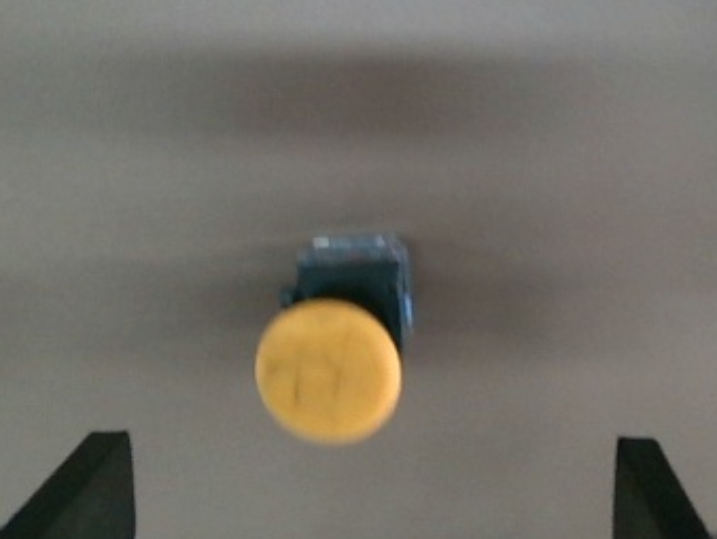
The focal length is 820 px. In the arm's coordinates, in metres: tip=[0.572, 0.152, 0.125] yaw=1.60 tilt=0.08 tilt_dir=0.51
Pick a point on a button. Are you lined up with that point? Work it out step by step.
Button: pixel (327, 368)
Spot straight below the gripper: (384, 351)
Offset right in the image ≈ -0.014 m
Offset up in the image ≈ -0.005 m
Image right, in the arm's axes = (cos(yaw), sin(yaw)) = (cos(1.60), sin(1.60)) = (-0.029, 1.000)
Image up, in the arm's axes = (-sin(yaw), cos(yaw)) = (-1.000, -0.029)
Move = offset right × image right + offset up × image up = -0.014 × (-0.029, 1.000) + (-0.005) × (-1.000, -0.029) = (0.005, -0.014) m
Goal = tip + move = (0.572, 0.152) + (0.005, -0.014) = (0.577, 0.138) m
Length of the move = √(0.005² + (-0.014)²) = 0.015 m
Lined up (within 0.02 m)? 0.015 < 0.02, so yes
